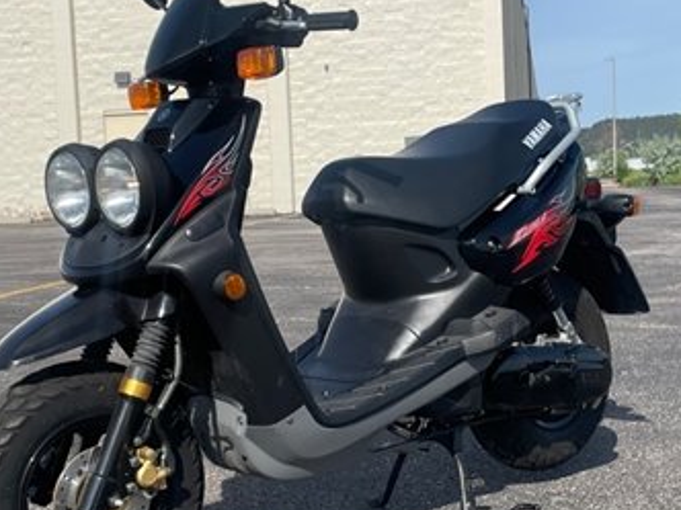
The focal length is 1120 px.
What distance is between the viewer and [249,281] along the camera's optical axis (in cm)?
301

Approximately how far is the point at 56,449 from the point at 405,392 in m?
1.03

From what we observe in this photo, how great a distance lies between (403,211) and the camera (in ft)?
12.0

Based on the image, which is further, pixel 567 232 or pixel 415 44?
pixel 415 44

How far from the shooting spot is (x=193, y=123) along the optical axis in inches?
121

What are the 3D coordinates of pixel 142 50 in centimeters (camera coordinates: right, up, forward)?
(-542, 561, 3080)

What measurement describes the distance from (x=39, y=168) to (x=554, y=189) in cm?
2871

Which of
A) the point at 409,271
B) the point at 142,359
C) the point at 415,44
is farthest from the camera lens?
the point at 415,44

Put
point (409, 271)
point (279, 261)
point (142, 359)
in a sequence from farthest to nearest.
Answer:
point (279, 261) → point (409, 271) → point (142, 359)

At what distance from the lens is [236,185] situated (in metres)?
3.06

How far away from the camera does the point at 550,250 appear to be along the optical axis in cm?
384

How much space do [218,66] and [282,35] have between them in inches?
7.8

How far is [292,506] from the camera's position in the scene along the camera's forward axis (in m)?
3.92

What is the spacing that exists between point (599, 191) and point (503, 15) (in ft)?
88.6

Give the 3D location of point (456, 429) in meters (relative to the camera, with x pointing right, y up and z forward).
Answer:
(0.38, -0.57, 3.63)

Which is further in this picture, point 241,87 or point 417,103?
point 417,103

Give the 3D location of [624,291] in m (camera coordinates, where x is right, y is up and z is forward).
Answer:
(1.11, -0.14, 4.37)

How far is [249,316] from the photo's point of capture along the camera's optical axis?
3.02 metres

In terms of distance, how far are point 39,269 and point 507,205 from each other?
11126mm

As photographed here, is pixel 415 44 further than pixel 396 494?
Yes

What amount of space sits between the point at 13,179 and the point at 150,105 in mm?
29474

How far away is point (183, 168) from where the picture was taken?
297cm

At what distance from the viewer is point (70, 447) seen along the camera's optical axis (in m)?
2.94
